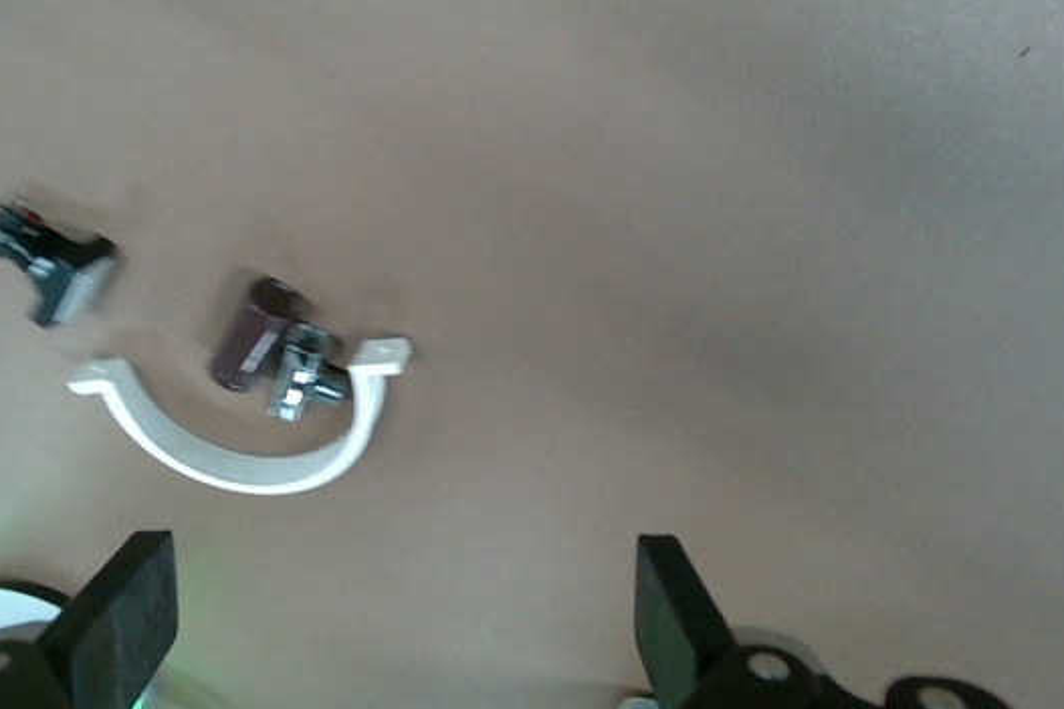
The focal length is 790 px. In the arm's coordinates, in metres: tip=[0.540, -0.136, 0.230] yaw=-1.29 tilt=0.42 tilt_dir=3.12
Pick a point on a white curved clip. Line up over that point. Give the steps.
White curved clip: at (259, 475)
Going straight down, the gripper lands at: (495, 179)
Offset right in the picture ~ -0.141 m
Offset up in the picture ~ -0.193 m
Picture right, in the arm's axes = (cos(yaw), sin(yaw)) = (cos(-1.29), sin(-1.29)) = (0.277, -0.961)
Picture up, in the arm's axes = (-sin(yaw), cos(yaw)) = (0.961, 0.277)
Move = offset right * picture right + offset up * picture up = -0.141 * (0.277, -0.961) + (-0.193) * (0.961, 0.277) = (-0.225, 0.082) m
Goal = tip + move = (0.540, -0.136) + (-0.225, 0.082) = (0.315, -0.054) m
Distance to move = sqrt((-0.225)**2 + 0.082**2) = 0.239 m
Lined up already (within 0.02 m)? 0.239 >= 0.02, so no
